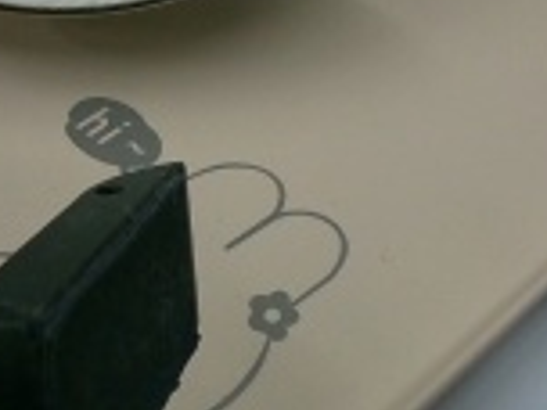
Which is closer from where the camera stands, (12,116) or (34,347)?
(34,347)

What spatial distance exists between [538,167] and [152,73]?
0.371 feet

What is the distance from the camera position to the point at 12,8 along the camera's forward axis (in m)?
0.229

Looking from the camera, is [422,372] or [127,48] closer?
[422,372]

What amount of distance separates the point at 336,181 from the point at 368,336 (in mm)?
47

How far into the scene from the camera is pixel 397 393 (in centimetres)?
16.2

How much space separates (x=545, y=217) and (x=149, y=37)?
13.1cm

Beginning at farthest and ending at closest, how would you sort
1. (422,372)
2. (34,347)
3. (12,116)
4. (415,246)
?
1. (12,116)
2. (415,246)
3. (422,372)
4. (34,347)

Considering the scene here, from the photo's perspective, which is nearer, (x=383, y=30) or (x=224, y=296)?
(x=224, y=296)

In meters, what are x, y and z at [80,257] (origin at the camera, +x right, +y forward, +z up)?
(-0.017, 0.078, -0.005)

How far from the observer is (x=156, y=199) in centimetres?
9.0

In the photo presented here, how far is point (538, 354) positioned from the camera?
0.545ft

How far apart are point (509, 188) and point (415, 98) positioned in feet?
0.137

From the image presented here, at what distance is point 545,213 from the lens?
0.191 m

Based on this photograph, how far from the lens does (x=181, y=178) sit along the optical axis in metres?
0.096

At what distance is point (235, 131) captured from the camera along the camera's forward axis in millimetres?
217

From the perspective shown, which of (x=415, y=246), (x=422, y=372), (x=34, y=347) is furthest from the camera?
(x=415, y=246)

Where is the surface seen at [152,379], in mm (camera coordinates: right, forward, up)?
(-12, 90, -19)

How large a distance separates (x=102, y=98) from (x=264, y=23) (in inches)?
2.18

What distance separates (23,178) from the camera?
0.209m

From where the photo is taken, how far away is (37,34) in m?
0.249

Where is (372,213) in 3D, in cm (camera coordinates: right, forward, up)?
(2.5, 19.5, -0.2)
